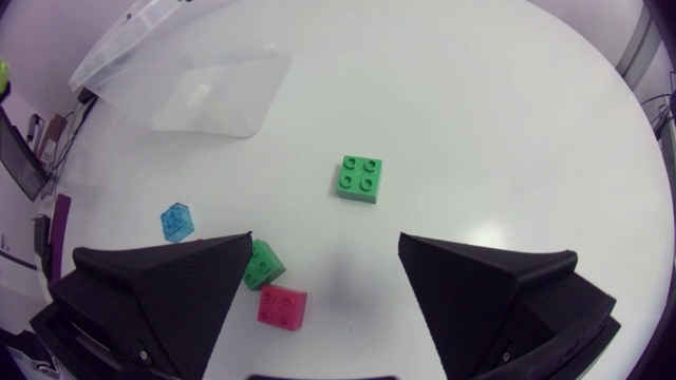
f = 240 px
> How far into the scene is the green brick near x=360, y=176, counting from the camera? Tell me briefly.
18.7 centimeters or so.
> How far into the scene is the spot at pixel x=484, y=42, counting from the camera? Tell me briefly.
24.2 centimeters or so.
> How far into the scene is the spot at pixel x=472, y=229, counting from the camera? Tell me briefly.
16.7 centimeters or so.
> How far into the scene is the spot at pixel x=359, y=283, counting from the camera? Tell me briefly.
17.3 centimeters or so.
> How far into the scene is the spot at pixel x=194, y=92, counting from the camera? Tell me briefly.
32.1 centimeters or so.
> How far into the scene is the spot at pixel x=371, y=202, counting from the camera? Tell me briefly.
19.4 centimeters or so.
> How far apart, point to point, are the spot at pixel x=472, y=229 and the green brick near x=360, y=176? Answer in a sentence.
It's about 10.4 centimeters.
